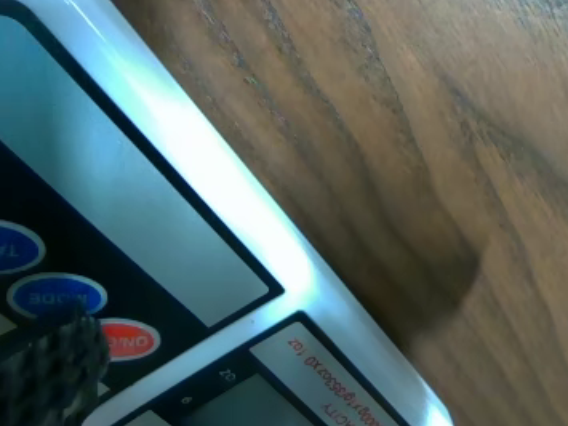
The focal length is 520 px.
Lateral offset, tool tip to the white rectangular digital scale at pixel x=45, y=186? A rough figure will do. 5 cm left
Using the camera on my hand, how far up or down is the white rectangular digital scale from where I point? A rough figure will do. 3 cm up
